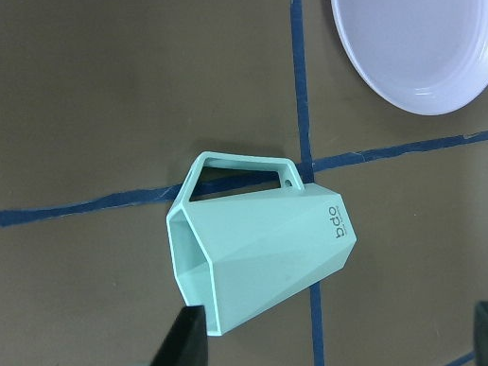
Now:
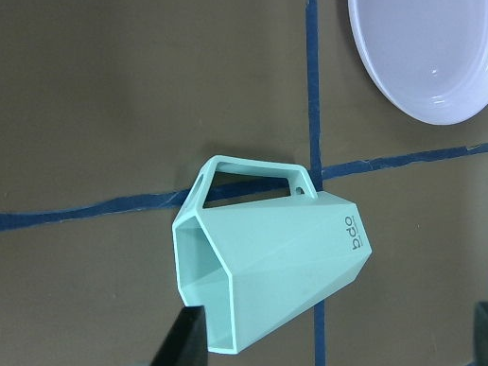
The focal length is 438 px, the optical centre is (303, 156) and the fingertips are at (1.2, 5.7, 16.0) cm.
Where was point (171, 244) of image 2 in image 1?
[166, 236]
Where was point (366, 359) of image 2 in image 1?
[366, 344]
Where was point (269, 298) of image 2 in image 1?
[250, 283]
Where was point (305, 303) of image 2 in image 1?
[290, 288]
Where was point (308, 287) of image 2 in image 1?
[291, 273]
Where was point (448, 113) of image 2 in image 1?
[440, 103]
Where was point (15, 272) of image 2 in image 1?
[22, 263]
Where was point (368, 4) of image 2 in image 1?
[353, 0]
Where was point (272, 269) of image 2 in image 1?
[251, 256]
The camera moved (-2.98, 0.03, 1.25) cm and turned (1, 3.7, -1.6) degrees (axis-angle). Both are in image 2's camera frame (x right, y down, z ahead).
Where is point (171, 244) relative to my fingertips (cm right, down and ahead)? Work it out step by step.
In image 1: (166, 236)
Lens distortion: small
With the camera's turn undone = (166, 236) rotated by (-1, -3.7, 1.6) degrees = (131, 241)
Disparity in x = 131 - 171 = -40 px
Pixels from centre = 131 - 303 = -172 px
Depth = (focal length * move right - pixels from centre * move ahead) / disparity = (438 * (-2.98) - (-172) * 1.25) / (-40) = (-1305.24 - (-215)) / (-40) = -1090.24 / (-40) = 27.3 cm
Right of the camera = (x - centre x) * depth / focal length = (171 - 303) * 27.3 / 438 = -8.2 cm
Down from the camera = (y - centre y) * depth / focal length = (244 - 156) * 27.3 / 438 = 5.5 cm
From the fingertips = (right, down, depth) - fingertips = (-8.2, 5.5, 27.3) - (1.2, 5.7, 16.0) = (-9.4, -0.2, 11.3) cm
Would closing now pinch that exact spot? no
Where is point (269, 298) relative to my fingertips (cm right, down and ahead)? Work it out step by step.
In image 1: (250, 283)
Lens distortion: small
With the camera's turn undone = (250, 283) rotated by (-1, -3.7, 1.6) degrees = (217, 291)
Disparity in x = 217 - 269 = -52 px
Pixels from centre = 217 - 303 = -86 px
Depth = (focal length * move right - pixels from centre * move ahead) / disparity = (438 * (-2.98) - (-86) * 1.25) / (-52) = (-1305.24 - (-107.5)) / (-52) = -1197.74 / (-52) = 23.0 cm
Right of the camera = (x - centre x) * depth / focal length = (269 - 303) * 23.0 / 438 = -1.8 cm
Down from the camera = (y - centre y) * depth / focal length = (298 - 156) * 23.0 / 438 = 7.5 cm
From the fingertips = (right, down, depth) - fingertips = (-1.8, 7.5, 23.0) - (1.2, 5.7, 16.0) = (-3.0, 1.8, 7.0) cm
Would closing now pinch that exact spot? no
